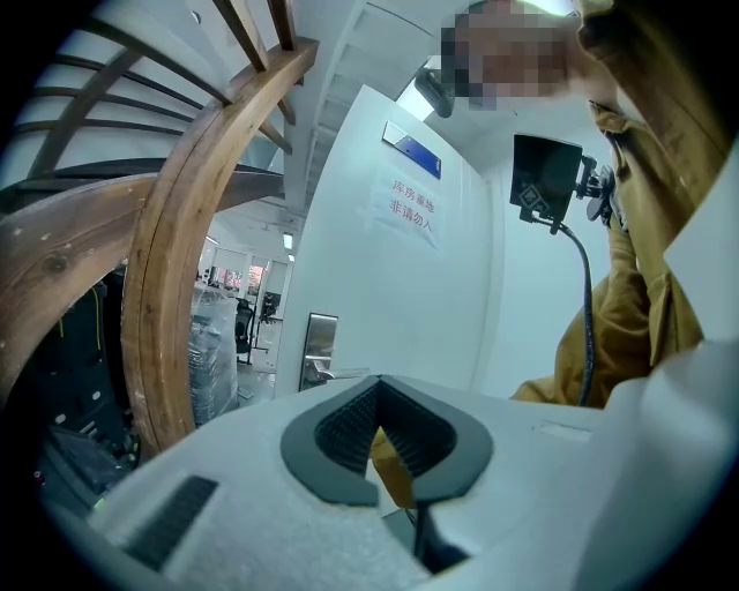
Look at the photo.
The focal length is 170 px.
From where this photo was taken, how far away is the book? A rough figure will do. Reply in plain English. I don't see the book anywhere in the frame.
Which has the lower depth value, point (322, 342) or point (463, 316)? Reply in plain English. Point (322, 342) is nearer.
Find the printed notice. Give the pixel, then the depth in centimetres. (412, 212), 54 centimetres
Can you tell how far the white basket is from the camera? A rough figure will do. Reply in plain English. I don't see any white basket in this image.
